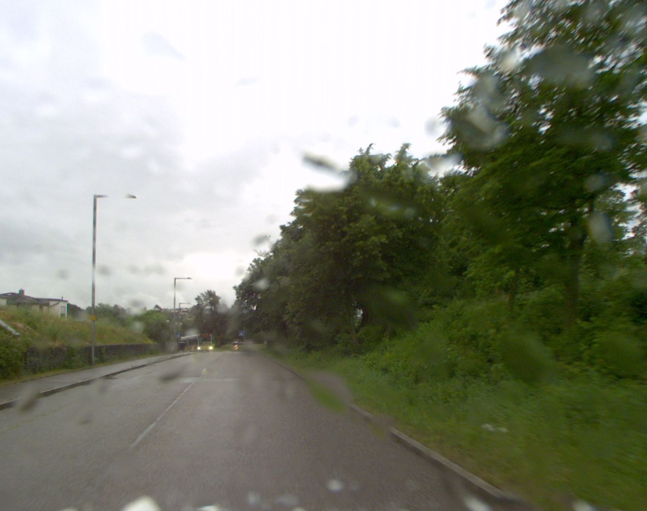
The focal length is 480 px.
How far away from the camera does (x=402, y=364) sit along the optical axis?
1248 centimetres

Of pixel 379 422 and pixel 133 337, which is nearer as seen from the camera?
pixel 379 422

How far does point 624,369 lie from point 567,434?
2.23 meters

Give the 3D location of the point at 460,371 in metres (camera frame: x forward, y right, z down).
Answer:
(10.20, 2.72, 2.36)

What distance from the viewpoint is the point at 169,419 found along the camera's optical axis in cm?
780

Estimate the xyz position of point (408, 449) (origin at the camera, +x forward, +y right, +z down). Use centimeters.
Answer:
(601, 103, 240)

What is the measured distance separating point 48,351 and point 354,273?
12.3m

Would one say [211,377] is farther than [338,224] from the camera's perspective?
No

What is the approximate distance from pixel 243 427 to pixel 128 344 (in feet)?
86.7

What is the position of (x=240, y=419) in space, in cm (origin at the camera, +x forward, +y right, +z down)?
(791, -145, 278)

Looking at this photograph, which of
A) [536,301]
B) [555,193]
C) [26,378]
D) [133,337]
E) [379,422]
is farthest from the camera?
[133,337]

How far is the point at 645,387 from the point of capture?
604 centimetres

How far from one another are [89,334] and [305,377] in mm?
13610

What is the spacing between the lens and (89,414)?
8211 millimetres

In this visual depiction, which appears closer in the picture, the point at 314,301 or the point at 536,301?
the point at 536,301

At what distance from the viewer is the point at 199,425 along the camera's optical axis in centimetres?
726

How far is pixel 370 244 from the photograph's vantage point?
1872 centimetres

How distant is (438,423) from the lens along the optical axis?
6.96 m

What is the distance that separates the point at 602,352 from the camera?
7.61m

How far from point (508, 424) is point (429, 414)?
1.38 m

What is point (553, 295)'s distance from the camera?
12491 mm

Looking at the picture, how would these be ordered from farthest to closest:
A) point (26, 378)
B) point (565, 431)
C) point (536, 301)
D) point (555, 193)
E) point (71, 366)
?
point (71, 366) > point (26, 378) > point (536, 301) > point (555, 193) > point (565, 431)

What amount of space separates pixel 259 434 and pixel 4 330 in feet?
39.0
